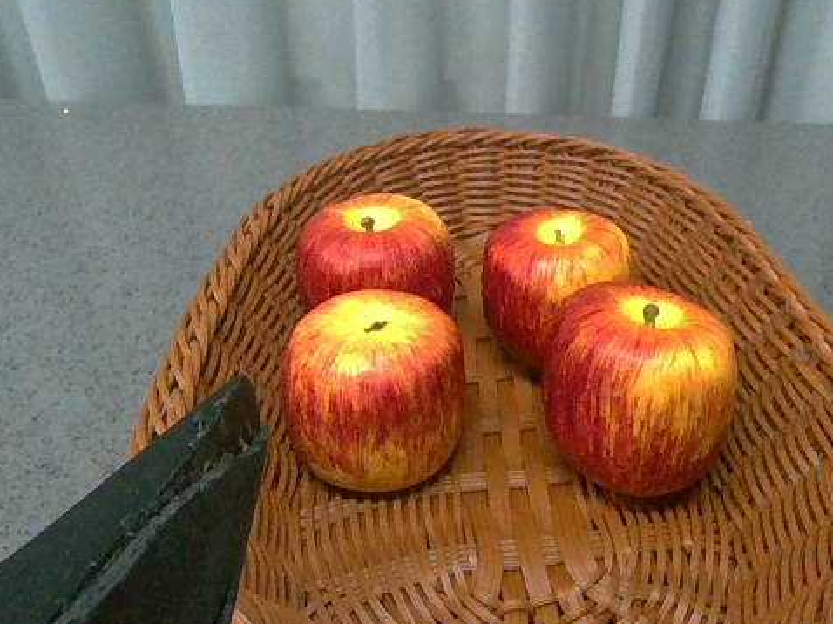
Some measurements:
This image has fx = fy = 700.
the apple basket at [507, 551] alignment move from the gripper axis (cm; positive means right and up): [0.2, -14.1]
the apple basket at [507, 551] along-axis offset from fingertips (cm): 7.4
